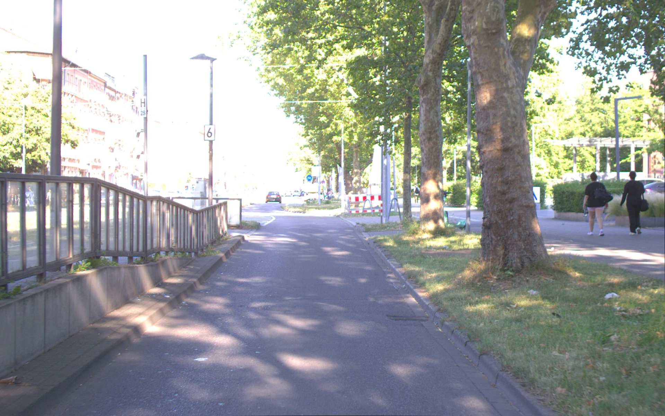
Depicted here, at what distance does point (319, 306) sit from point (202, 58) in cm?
1437

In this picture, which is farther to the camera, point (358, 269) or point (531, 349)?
point (358, 269)

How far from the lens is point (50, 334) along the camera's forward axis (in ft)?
32.0

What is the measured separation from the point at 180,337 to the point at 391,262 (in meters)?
12.7

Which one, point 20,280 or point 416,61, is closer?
point 20,280

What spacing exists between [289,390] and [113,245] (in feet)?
15.6

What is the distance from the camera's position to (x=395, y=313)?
1544cm

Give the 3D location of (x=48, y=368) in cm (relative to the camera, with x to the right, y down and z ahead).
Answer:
(-217, 126, 914)

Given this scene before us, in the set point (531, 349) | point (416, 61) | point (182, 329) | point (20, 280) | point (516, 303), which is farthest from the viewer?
point (416, 61)

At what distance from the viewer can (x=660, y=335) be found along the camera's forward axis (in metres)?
10.7

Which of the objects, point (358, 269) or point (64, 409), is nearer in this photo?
point (64, 409)

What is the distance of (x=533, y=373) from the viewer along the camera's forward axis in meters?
9.34

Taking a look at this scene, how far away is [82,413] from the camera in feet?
26.5

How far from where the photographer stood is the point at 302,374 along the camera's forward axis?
10.1m

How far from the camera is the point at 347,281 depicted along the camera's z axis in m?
20.1

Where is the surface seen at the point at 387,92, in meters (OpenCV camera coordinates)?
(1.97, -3.81, 41.04)

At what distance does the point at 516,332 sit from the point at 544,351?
1806 mm

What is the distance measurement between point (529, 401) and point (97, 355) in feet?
12.4

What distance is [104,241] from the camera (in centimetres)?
1288

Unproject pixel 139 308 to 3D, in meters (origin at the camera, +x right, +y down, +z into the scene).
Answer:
(-2.22, 1.21, 13.79)

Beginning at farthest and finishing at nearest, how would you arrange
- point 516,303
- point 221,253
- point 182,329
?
point 221,253 > point 516,303 > point 182,329

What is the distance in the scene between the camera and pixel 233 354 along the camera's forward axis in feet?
37.1

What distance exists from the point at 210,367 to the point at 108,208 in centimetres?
355
